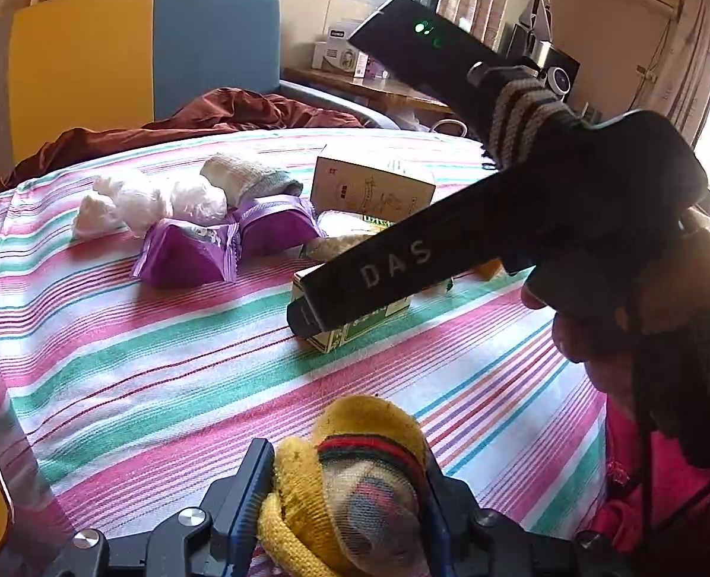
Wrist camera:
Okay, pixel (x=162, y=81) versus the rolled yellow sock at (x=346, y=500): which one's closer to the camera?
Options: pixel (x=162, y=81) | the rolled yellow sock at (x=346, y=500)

the rolled yellow sock at (x=346, y=500)

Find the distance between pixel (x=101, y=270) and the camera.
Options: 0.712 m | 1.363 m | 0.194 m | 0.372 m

0.194 m

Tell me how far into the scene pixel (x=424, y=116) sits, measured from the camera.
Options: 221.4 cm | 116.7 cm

116.7 cm

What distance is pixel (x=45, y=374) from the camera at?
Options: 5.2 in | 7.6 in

5.2 in

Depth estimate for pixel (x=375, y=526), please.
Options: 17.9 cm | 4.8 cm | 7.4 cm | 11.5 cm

7.4 cm

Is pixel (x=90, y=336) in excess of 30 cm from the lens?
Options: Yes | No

No

